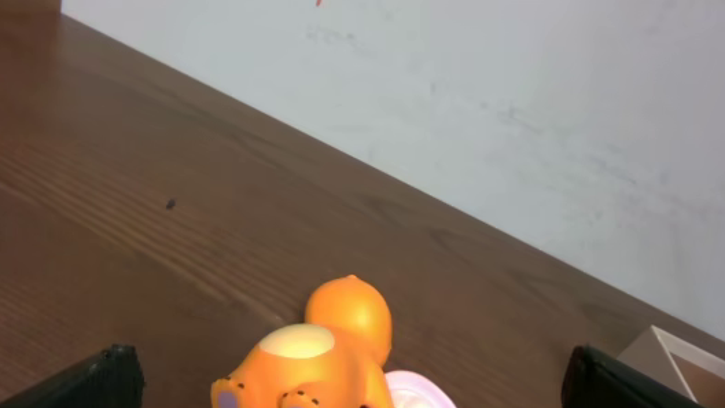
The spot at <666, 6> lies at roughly 487mm from the camera.
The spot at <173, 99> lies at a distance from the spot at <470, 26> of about 375mm.
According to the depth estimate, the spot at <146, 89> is 548mm from the camera.
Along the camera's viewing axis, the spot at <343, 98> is 602mm out.
